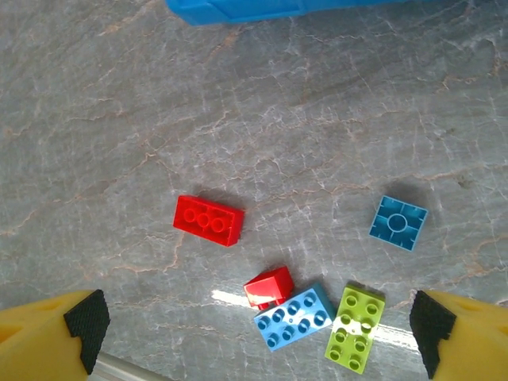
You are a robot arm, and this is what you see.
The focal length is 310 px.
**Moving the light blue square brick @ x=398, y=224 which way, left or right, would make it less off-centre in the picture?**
left

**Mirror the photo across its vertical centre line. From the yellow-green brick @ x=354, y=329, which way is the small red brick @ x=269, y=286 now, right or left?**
right

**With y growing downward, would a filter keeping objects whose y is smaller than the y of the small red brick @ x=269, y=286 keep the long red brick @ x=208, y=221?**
yes

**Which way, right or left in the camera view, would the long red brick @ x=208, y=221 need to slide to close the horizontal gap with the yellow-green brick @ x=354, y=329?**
right

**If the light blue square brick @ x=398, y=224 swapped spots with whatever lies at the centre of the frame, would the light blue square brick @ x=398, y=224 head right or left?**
left

